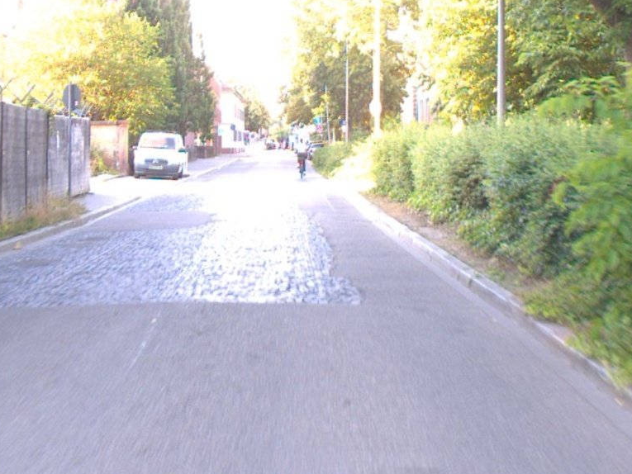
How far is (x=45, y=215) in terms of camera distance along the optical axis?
26.4 meters

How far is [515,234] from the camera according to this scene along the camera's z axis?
16.6m

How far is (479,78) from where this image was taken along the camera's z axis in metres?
41.8

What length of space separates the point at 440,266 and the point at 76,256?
6.61 metres

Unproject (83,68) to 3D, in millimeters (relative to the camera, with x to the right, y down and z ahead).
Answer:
(-10179, -7040, 58008)

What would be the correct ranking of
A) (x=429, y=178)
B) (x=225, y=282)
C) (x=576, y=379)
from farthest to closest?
(x=429, y=178) > (x=225, y=282) > (x=576, y=379)

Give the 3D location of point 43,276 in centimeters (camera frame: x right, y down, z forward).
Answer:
(-365, 49, 1802)

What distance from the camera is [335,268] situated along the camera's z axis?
58.3ft

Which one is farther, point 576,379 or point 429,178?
point 429,178

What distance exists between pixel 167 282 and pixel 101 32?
1750 inches

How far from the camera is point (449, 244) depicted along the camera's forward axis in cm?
2083

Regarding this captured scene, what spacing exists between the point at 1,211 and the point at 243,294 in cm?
977

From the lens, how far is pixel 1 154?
905 inches

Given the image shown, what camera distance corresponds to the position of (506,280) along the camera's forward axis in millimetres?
14587

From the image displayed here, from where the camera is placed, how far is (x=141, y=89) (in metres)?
59.6

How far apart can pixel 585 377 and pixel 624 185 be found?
1519 mm

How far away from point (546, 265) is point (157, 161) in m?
43.5

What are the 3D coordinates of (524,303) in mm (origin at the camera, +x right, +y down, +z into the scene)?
(1917, 579, 12341)

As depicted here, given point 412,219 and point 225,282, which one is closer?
point 225,282

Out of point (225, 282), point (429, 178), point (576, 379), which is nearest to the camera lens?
point (576, 379)

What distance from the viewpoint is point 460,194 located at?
75.7ft

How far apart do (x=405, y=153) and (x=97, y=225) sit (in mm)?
8594
